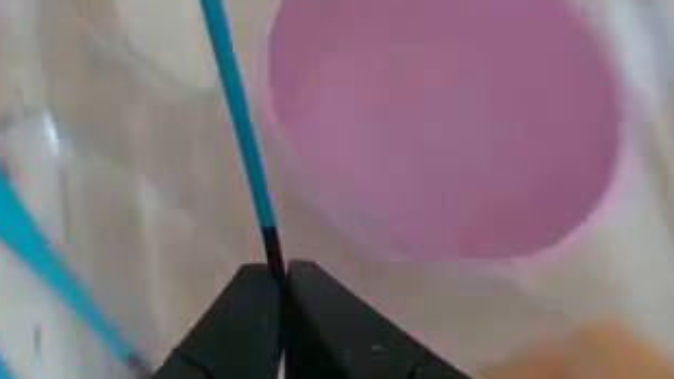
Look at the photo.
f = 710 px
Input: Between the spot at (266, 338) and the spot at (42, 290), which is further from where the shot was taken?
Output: The spot at (42, 290).
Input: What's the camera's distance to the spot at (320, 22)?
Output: 31.7 cm.
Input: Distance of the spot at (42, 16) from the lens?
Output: 32.3 cm.
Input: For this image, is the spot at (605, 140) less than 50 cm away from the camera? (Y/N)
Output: Y.
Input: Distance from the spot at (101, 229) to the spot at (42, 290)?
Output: 3.6 cm.
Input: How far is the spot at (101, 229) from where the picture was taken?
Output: 29.9 cm.
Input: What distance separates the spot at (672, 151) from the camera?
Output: 39.5 cm.
